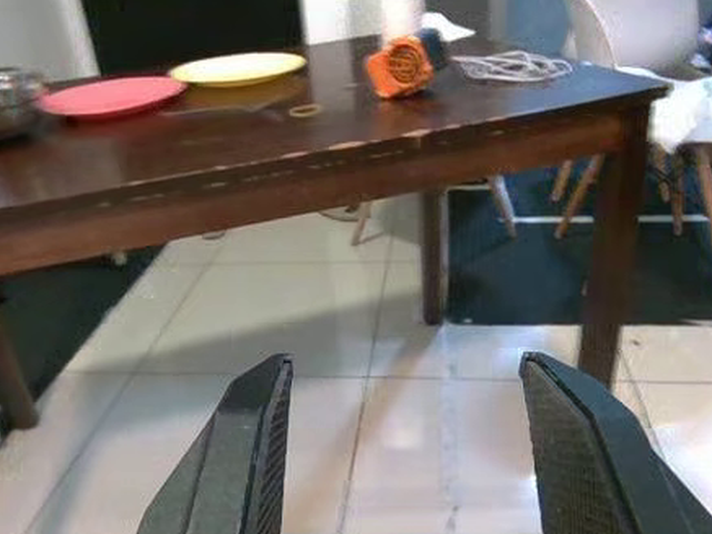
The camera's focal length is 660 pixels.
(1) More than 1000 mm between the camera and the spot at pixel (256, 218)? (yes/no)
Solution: no
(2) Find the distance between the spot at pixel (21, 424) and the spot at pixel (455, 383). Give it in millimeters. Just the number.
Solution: 914
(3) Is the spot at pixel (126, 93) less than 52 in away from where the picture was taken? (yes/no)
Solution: yes
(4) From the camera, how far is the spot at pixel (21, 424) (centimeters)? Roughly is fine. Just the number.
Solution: 134
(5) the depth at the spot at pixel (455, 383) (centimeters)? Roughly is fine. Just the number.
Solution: 140
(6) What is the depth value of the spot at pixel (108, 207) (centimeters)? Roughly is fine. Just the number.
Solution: 62
